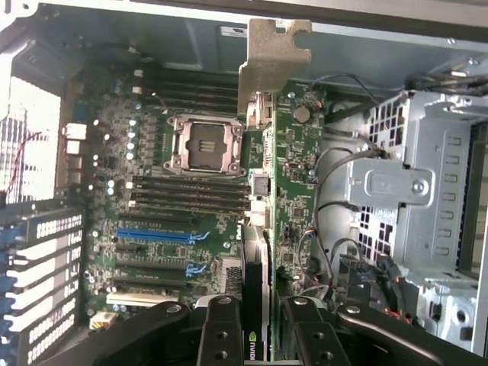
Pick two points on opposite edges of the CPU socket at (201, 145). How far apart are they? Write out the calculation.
Physical size ≈ 8.4 cm
Opposite edges: (173, 145), (241, 145)
Apparent size = 241 − 173 = 68 px
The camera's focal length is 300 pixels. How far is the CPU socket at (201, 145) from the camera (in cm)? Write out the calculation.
Depth = focal length × physical size / apparent size = 300 × 8.4 / 68 = 37.1 cm
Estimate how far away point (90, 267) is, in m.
0.377
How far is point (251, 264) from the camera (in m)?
0.129
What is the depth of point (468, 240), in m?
0.307
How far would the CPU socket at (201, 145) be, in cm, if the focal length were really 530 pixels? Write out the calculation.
Depth = focal length × physical size / apparent size = 530 × 8.4 / 68 = 65.5 cm
